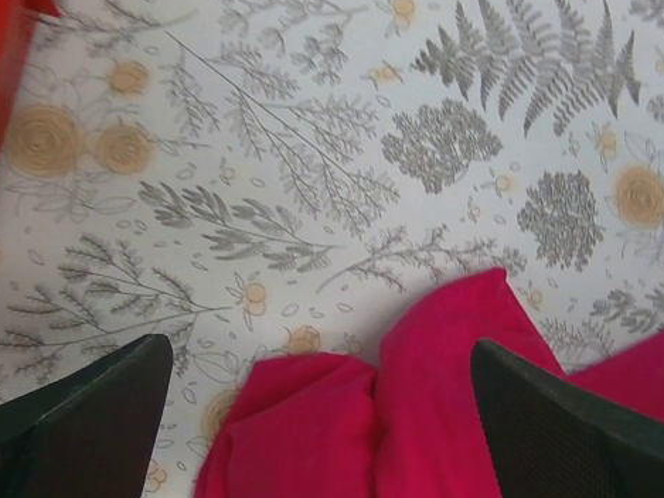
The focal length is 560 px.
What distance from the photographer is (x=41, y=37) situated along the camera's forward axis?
0.973 feet

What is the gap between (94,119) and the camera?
29.7 centimetres

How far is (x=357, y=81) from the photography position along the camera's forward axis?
1.085 ft

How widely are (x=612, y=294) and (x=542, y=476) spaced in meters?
0.286

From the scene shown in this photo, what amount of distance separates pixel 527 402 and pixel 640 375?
0.283 m

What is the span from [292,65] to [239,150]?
5.9 cm

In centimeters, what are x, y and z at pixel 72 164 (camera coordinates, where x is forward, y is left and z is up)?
(29.2, 13.7, 4.4)

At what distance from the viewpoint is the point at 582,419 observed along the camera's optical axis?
0.087 metres

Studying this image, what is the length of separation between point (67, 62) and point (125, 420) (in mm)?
247

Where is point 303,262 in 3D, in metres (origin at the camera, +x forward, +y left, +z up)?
(0.311, 0.016, -0.008)

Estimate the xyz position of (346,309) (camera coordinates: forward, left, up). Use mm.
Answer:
(313, -8, -34)

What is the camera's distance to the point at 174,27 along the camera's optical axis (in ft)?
1.024

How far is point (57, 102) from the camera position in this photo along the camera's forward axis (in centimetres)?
29.4

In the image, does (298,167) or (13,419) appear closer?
(13,419)

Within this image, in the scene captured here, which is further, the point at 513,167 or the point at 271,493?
the point at 513,167

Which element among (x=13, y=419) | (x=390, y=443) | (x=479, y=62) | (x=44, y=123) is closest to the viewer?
(x=13, y=419)

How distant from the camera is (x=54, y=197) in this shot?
0.288 m

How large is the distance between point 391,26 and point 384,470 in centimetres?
25.1

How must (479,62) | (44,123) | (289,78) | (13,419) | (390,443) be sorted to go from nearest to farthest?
(13,419) < (390,443) < (44,123) < (289,78) < (479,62)

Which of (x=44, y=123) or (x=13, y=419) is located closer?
(x=13, y=419)

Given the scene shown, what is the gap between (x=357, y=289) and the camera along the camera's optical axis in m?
0.316

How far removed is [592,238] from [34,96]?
33.4 cm

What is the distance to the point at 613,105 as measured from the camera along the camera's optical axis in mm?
365
